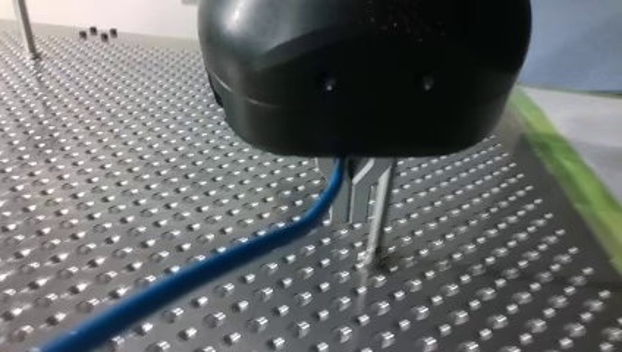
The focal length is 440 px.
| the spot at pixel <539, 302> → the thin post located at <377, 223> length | 97 millimeters |
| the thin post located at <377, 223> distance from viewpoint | 248 millimeters |
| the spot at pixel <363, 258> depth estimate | 261 millimeters |
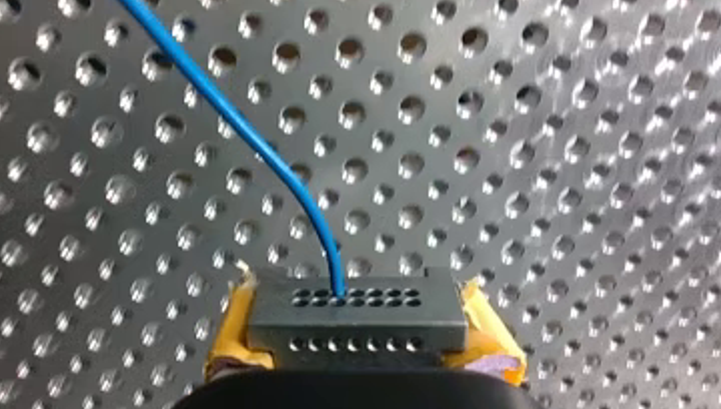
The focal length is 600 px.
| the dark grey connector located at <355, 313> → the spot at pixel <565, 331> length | 165 millimeters |
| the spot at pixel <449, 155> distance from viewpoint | 214 millimeters |
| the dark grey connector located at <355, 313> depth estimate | 121 millimeters |
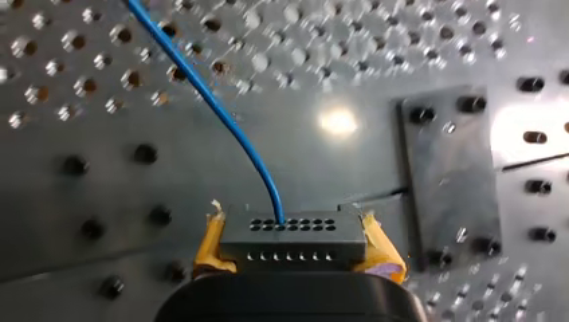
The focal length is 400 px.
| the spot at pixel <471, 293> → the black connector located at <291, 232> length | 165 millimeters |
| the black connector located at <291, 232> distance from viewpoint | 123 millimeters |
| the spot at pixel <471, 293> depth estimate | 237 millimeters |
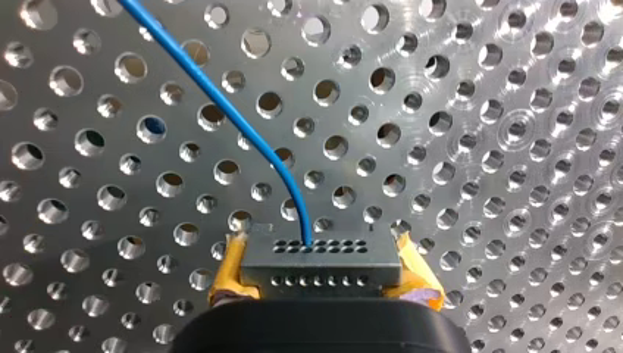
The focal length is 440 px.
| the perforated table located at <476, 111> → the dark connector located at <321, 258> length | 87 millimeters |
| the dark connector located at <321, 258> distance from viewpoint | 122 millimeters |
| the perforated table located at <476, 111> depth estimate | 165 millimeters |
